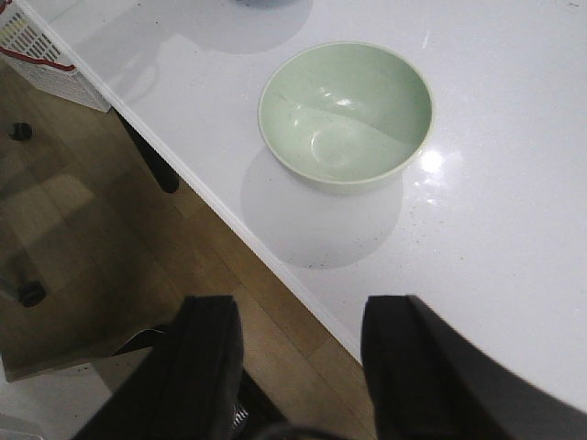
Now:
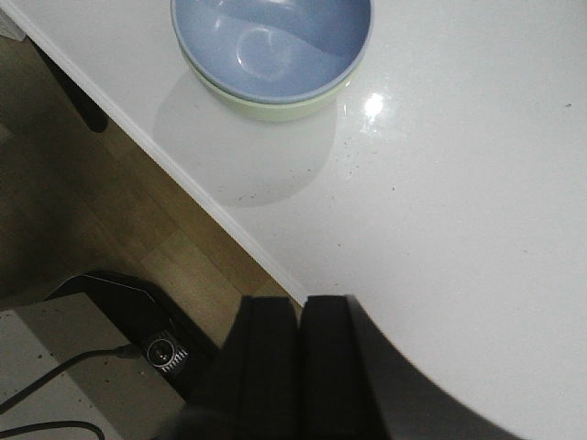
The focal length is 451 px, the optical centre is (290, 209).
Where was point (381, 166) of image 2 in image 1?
[447, 235]
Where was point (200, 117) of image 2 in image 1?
[274, 190]
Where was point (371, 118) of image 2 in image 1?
[436, 189]
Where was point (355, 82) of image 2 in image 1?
[419, 155]
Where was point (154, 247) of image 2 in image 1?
hidden
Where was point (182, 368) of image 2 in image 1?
[243, 428]
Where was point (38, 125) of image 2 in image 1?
[117, 187]
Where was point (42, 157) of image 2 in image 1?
[120, 216]
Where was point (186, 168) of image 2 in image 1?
[261, 236]
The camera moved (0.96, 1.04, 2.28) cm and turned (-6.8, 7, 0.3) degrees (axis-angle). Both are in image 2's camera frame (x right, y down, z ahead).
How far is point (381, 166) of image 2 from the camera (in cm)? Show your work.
In image 1: (447, 235)
Lens distortion: small
With the camera's turn undone = (447, 235) rotated by (6.8, -7, -0.3) degrees = (387, 181)
Shift in y = 181 − 166 = 15 px
Pixels from centre = 181 − 209 = -28 px
Depth = (focal length × move down − pixels from centre × move ahead) / shift = (451 × 1.04 − (-28) × 2.28) / 15 = (469.04 − (-63.84)) / 15 = 532.88 / 15 = 35.5 cm
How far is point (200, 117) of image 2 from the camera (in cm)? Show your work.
In image 1: (274, 190)
Lens distortion: small
With the camera's turn undone = (274, 190) rotated by (6.8, -7, -0.3) degrees = (217, 135)
Shift in y = 135 − 117 = 18 px
Pixels from centre = 135 − 209 = -74 px
Depth = (focal length × move down − pixels from centre × move ahead) / shift = (451 × 1.04 − (-74) × 2.28) / 18 = (469.04 − (-168.72)) / 18 = 637.76 / 18 = 35.4 cm
